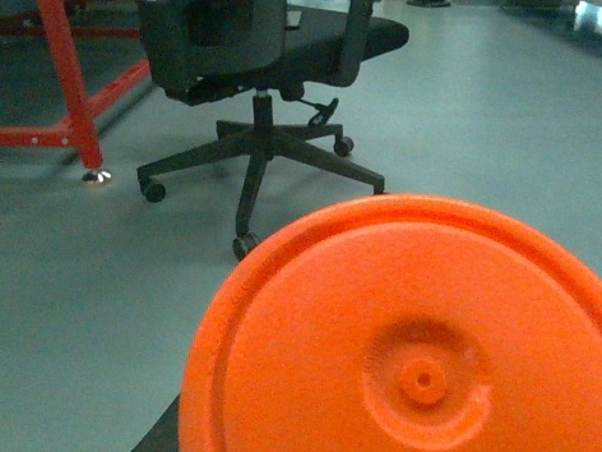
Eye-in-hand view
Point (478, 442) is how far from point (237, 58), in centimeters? 100 cm
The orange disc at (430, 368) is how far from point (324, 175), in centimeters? 143 cm
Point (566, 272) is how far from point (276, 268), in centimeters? 4 cm
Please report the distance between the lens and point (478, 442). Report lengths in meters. 0.06 m
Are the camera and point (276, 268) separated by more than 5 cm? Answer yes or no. yes
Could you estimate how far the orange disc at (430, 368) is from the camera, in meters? 0.06 m
